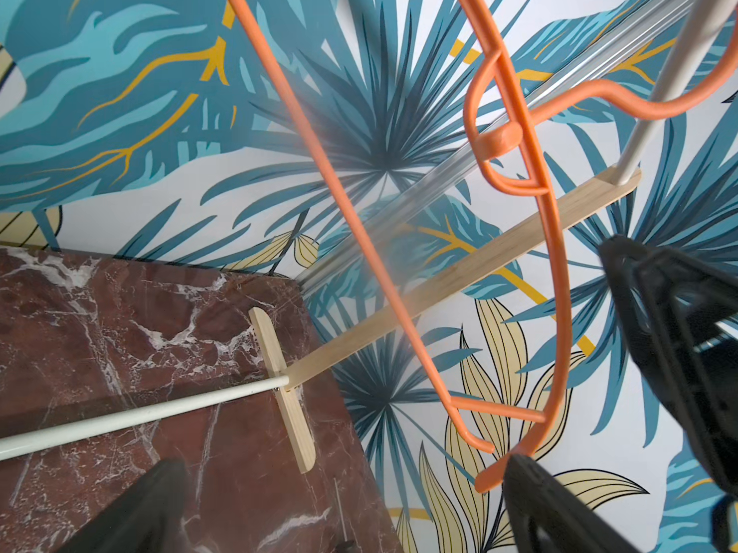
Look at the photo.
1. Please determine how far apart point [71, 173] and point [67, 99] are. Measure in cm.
6.8 cm
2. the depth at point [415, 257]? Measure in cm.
62.1 cm
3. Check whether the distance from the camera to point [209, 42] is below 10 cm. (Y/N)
N
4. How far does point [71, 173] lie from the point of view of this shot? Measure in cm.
26.9 cm
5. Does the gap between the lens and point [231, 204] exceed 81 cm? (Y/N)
N
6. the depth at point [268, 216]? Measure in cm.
46.8 cm
